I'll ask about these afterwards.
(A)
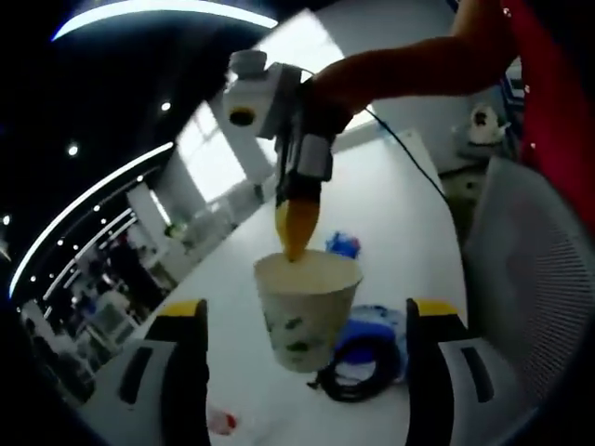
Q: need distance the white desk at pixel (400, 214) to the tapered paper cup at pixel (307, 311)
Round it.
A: 0.5 meters
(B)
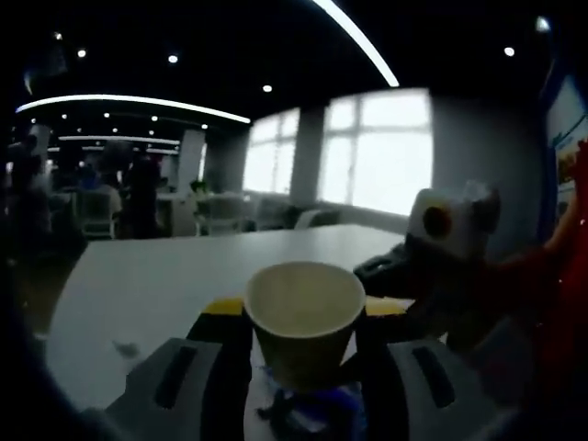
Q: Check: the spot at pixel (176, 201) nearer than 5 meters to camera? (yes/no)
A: yes
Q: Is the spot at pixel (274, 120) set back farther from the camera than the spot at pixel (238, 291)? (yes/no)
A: yes
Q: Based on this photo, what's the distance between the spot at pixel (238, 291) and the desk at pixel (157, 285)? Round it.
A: 0.3 meters
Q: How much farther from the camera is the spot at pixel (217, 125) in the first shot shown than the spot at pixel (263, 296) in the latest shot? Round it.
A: 2.9 meters
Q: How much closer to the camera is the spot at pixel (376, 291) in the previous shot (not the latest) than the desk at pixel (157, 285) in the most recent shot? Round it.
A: 0.1 meters
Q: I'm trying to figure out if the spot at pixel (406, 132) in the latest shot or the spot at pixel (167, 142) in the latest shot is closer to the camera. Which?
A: the spot at pixel (406, 132) in the latest shot
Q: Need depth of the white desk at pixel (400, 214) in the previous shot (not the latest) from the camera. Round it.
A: 0.5 meters
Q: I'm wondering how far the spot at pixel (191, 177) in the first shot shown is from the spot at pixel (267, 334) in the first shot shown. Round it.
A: 4.8 meters
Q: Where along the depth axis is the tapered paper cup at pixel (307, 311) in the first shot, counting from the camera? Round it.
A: 0.1 meters
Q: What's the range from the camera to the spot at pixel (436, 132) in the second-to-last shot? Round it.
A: 1.7 meters
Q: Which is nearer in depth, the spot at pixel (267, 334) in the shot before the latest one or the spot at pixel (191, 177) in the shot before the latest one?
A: the spot at pixel (267, 334) in the shot before the latest one
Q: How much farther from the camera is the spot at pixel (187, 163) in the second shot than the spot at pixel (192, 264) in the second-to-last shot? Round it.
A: 2.1 meters
